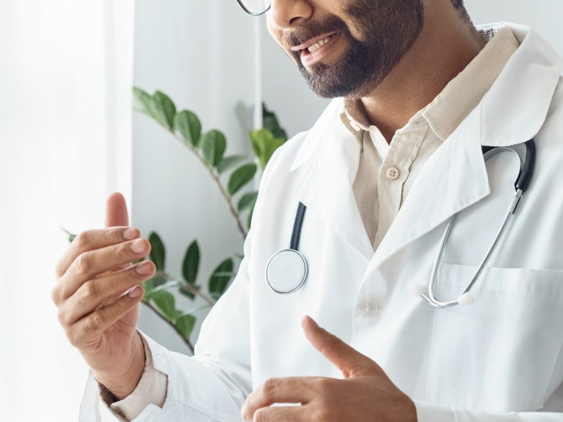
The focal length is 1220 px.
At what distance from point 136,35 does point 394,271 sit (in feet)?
4.44

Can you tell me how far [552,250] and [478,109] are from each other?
223 mm

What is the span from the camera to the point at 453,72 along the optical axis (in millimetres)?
1761

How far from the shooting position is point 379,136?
5.78ft

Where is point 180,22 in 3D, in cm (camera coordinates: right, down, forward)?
(-23, -43, 279)

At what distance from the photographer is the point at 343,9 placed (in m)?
1.69

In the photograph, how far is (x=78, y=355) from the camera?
8.27ft

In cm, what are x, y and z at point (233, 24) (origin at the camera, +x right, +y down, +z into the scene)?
(-11, -45, 293)

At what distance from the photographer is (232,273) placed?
2.85 meters

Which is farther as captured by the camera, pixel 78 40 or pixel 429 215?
pixel 78 40

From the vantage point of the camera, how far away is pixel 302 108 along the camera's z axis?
3.24 m

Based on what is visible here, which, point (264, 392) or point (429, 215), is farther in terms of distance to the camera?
point (429, 215)

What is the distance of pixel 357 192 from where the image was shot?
173 centimetres

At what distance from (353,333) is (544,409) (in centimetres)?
25

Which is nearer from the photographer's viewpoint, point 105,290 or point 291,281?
point 105,290

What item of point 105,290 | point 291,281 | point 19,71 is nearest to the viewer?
point 105,290

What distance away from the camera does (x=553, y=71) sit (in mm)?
1634

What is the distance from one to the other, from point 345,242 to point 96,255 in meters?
0.41

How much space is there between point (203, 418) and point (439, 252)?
39 centimetres

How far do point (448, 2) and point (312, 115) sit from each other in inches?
57.8

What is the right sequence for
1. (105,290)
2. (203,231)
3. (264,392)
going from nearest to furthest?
(264,392) → (105,290) → (203,231)

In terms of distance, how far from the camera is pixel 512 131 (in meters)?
1.55

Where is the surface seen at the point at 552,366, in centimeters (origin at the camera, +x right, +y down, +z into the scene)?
(31, 18, 146)
